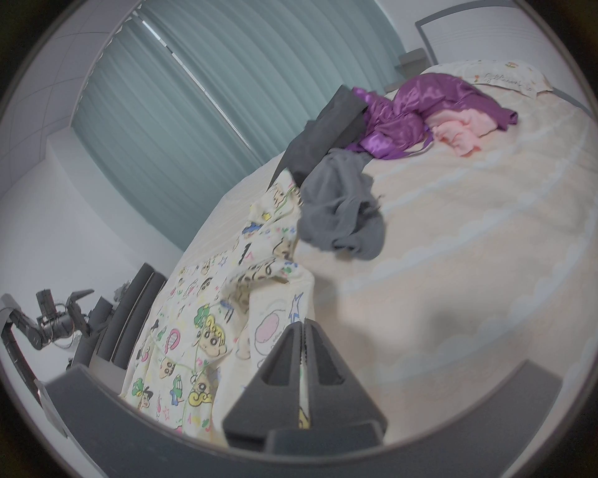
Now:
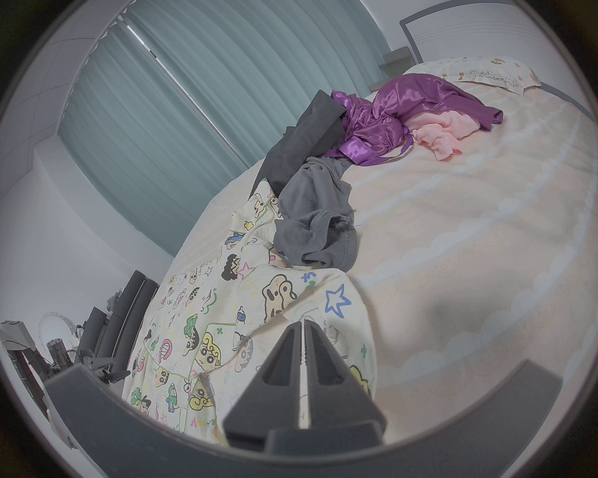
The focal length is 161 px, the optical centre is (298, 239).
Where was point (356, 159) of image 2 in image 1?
[377, 154]
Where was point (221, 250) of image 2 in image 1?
[238, 239]
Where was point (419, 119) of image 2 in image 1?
[440, 116]
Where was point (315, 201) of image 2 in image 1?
[339, 190]
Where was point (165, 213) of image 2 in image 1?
[177, 207]
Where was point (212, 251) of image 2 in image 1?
[227, 242]
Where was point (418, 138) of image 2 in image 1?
[439, 134]
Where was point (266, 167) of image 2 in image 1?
[288, 158]
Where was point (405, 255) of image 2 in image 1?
[434, 242]
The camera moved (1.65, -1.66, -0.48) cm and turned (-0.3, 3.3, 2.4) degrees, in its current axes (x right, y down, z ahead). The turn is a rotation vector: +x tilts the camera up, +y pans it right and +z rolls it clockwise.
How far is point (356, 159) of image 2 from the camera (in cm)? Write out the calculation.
Match in image 1: (377, 154)
Lens distortion: too large to triangulate
Depth by eye ≈ 26.3 cm
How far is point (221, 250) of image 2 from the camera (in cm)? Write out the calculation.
Match in image 1: (238, 239)
Lens distortion: small
Corrected for the turn = (238, 239) rotated by (0.3, -3.3, -2.4) degrees = (227, 241)
Parallax in y = 241 − 250 = -9 px, too small to triangulate
Depth by eye ≈ 28.1 cm
